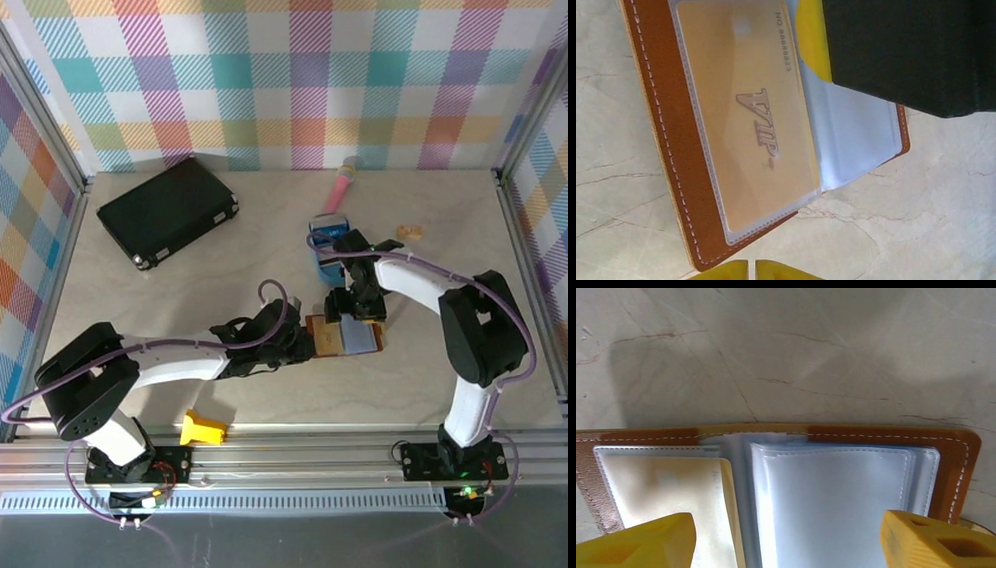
Is the gold credit card at pixel (746,109) less than 4 centimeters away from the gripper tips or not?
No

